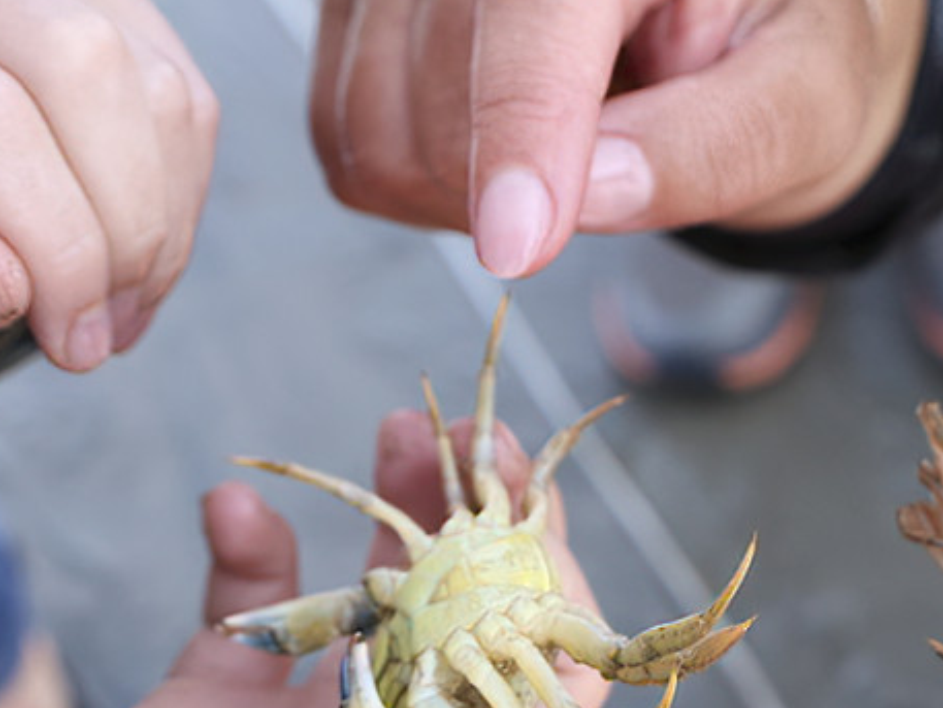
Input: Judging from the image, how far is the point at (609, 457) from the pale green crab near (477, 626), in m? Use a full sentence.
Output: Measured point to point, the point at (609, 457) and the pale green crab near (477, 626) are 0.35 m apart.
Input: Say how far the point at (415, 67) is from the dark jacket cuff near (929, 104). In m, please. Use a full sentence.
Output: The Euclidean distance from the point at (415, 67) to the dark jacket cuff near (929, 104) measures 0.13 m.
Input: What is the true 3D distance from the point at (432, 684) to the point at (120, 614), in m? Use a full sentence.
Output: From the point at (432, 684) to the point at (120, 614) it is 0.33 m.
Input: how far away is the pale green crab near (477, 626) from the camera in this shot
In m, please. Use a full sentence.
Output: The distance from the camera to the pale green crab near (477, 626) is 0.38 m.
